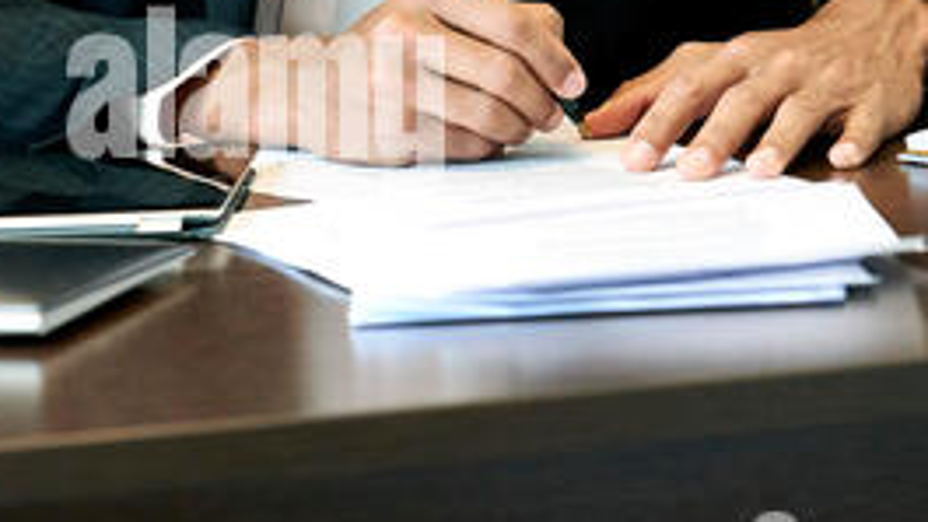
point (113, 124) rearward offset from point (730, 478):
363 millimeters
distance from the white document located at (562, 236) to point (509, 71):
235 millimeters
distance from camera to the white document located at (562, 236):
1135 millimeters
